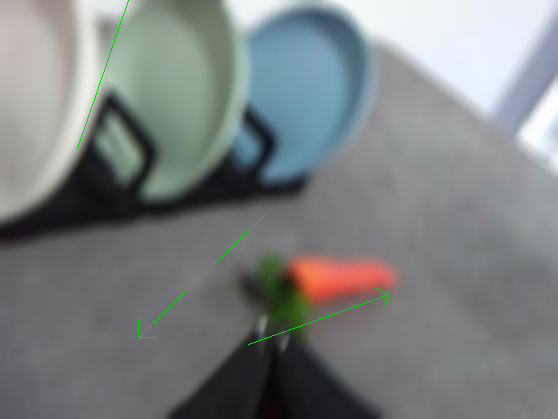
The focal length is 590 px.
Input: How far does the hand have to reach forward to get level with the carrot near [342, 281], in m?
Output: roughly 0.372m
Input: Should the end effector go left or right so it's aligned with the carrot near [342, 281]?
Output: right
